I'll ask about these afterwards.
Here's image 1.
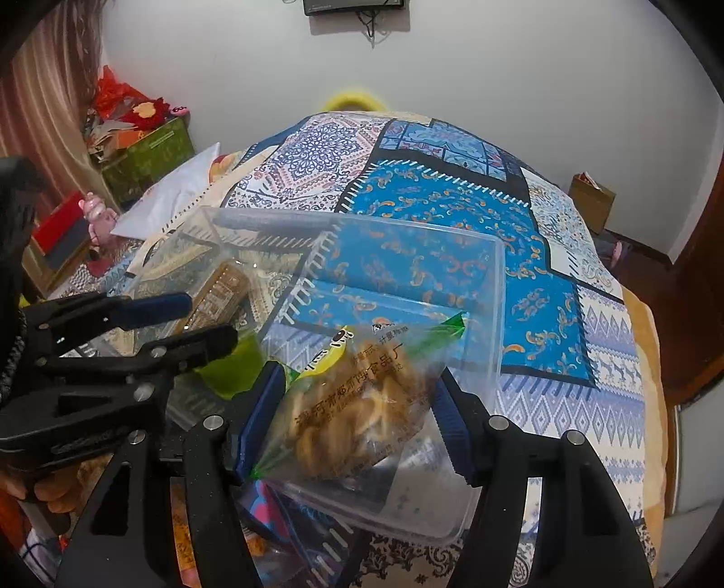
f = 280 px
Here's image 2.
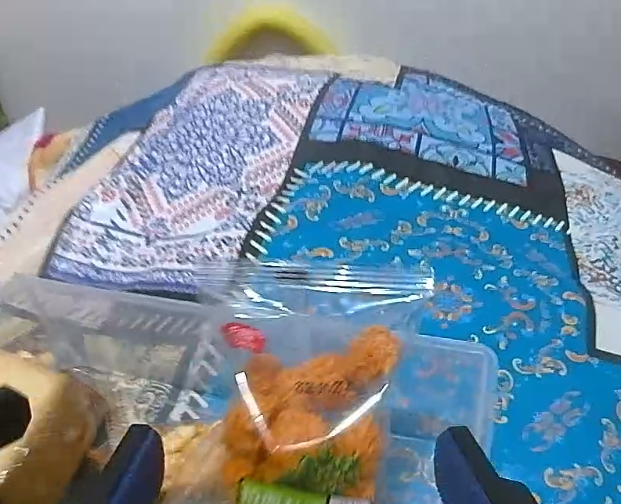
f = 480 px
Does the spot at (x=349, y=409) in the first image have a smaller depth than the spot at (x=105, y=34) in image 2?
Yes

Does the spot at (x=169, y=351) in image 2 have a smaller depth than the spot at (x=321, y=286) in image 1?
No

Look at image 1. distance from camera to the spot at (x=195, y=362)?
10.8 cm

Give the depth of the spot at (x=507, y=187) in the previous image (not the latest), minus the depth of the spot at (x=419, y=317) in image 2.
5.3 cm

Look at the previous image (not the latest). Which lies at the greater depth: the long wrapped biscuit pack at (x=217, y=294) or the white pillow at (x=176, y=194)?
The white pillow

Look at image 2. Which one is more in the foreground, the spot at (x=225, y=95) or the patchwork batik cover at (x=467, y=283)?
The patchwork batik cover at (x=467, y=283)

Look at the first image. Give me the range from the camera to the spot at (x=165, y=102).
105.1 cm

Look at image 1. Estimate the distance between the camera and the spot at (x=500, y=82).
74.8 cm

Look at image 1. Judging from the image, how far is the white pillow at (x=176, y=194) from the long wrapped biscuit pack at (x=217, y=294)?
70.5 cm

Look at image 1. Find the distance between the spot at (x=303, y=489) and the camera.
13.4 cm

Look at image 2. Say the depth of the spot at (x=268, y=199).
36.3 cm

